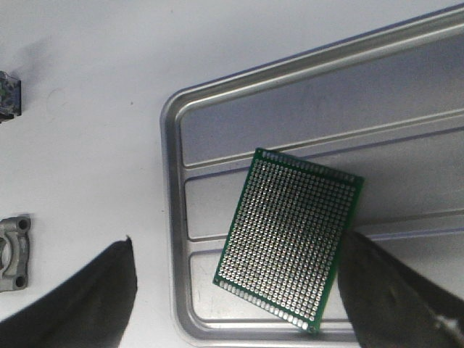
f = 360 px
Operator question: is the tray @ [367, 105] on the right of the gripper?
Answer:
yes
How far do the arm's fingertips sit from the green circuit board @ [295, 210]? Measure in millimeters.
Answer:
approx. 81 mm
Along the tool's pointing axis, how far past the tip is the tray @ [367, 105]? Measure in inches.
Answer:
approx. 3.4 in
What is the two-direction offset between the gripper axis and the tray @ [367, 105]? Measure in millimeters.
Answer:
right: 68 mm and up: 35 mm
